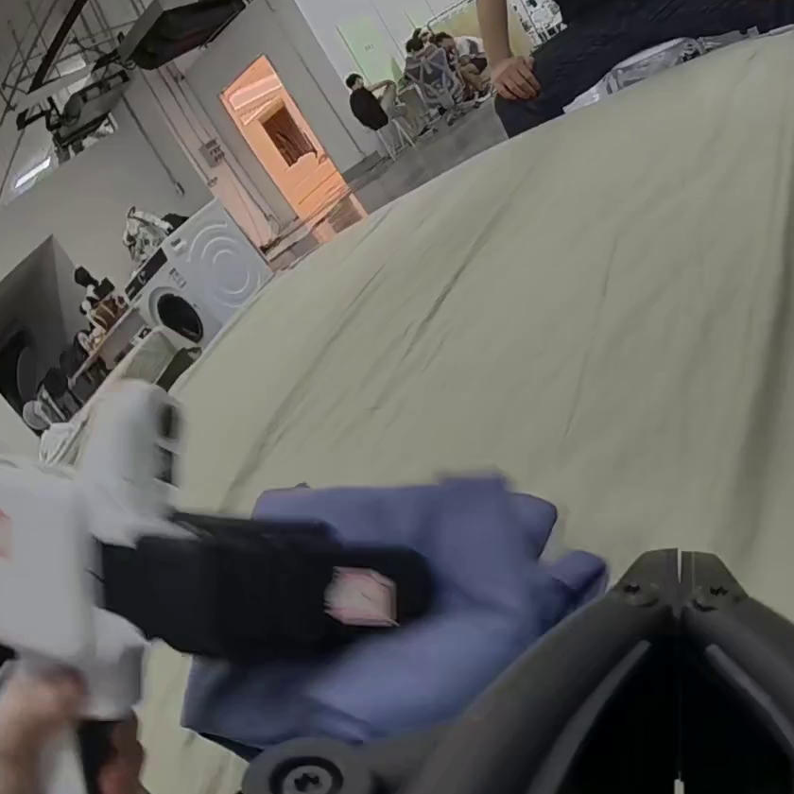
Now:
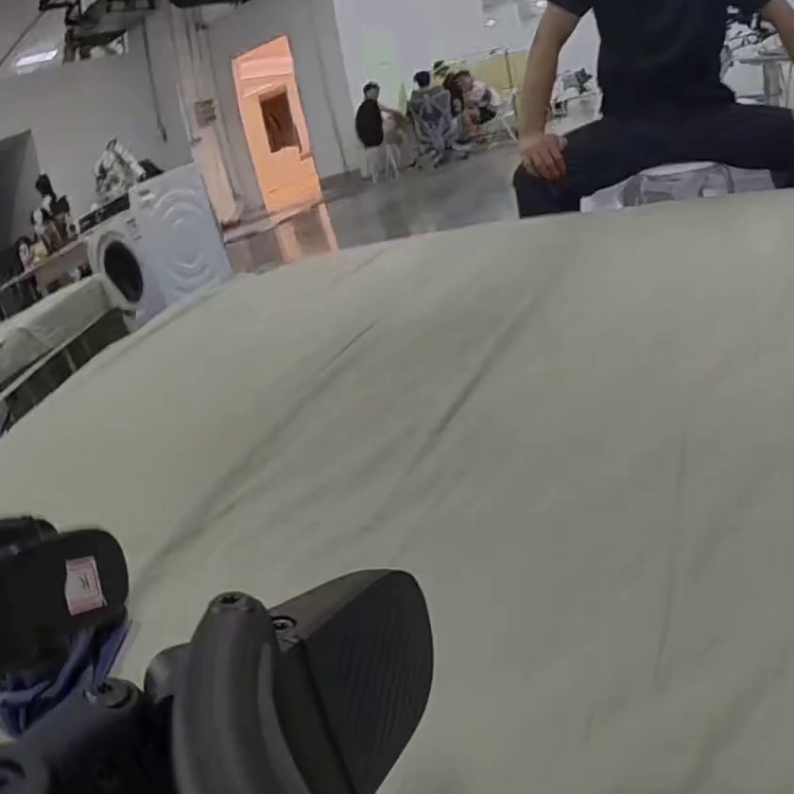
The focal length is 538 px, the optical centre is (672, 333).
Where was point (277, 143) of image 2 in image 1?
[291, 155]
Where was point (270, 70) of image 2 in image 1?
[261, 91]
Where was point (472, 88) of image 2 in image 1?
[455, 45]
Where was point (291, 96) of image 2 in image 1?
[289, 108]
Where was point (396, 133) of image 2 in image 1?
[399, 107]
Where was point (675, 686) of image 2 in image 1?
[573, 455]
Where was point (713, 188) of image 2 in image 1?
[681, 61]
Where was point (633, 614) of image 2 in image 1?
[550, 407]
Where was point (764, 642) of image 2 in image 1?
[647, 405]
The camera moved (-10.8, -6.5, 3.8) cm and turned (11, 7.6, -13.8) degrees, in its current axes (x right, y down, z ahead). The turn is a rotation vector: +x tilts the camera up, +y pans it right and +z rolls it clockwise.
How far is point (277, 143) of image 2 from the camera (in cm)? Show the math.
Match in image 1: (291, 155)
Lens distortion: too large to triangulate
Estimated depth ≈ 587.4 cm
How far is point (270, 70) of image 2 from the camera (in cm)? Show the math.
Match in image 1: (261, 91)
Lens distortion: too large to triangulate
Estimated depth ≈ 538.1 cm
